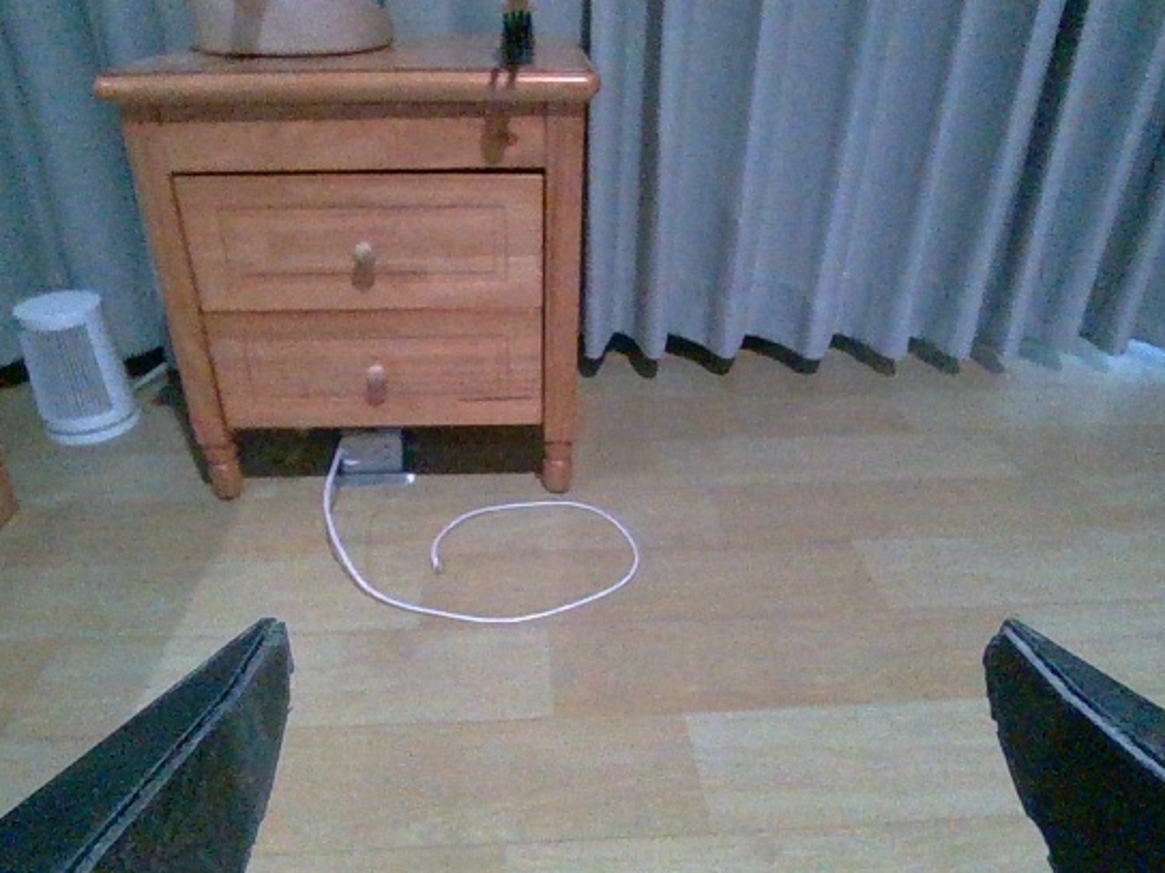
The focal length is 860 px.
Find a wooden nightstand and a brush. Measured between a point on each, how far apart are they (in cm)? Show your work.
Wooden nightstand: at (363, 215), depth ≈ 89.4 cm
Brush: at (515, 26), depth ≈ 82.9 cm
Gap across the image ≈ 23.3 cm
Depth gap = 89.4 − 82.9 = 6.5 cm
Total distance = √(gap across the image² + depth gap²) = √(23.3² + 6.5²) = 24.2 cm
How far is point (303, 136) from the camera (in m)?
0.853
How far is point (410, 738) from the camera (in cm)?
76.7
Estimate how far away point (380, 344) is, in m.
0.972
